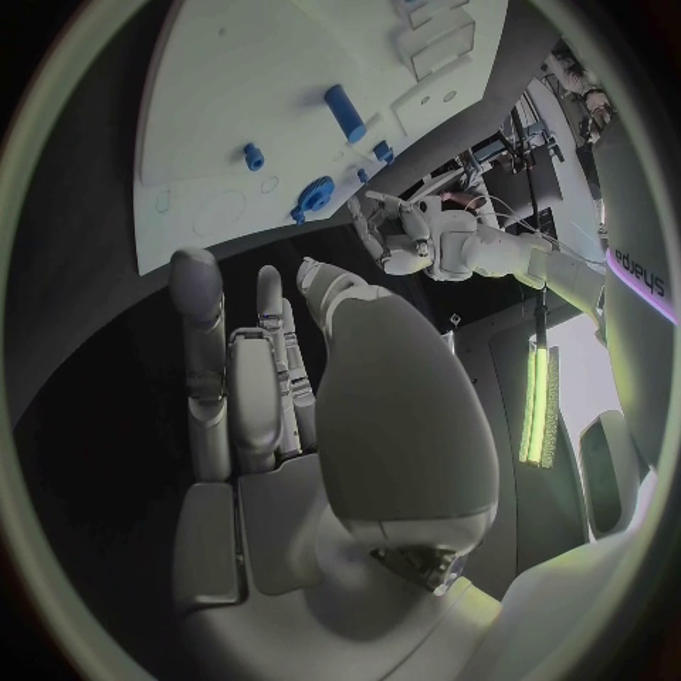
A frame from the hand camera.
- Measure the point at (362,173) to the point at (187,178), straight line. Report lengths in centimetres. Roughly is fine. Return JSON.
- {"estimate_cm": 25}
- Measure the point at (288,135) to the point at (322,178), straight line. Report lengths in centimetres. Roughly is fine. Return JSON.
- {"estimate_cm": 12}
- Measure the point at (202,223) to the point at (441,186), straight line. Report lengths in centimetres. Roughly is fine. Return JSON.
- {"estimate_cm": 192}
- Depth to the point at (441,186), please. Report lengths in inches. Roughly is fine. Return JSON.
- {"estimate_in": 53}
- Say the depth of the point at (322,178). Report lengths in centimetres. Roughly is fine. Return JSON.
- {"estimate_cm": 24}
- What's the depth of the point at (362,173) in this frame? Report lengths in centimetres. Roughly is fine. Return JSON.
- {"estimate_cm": 26}
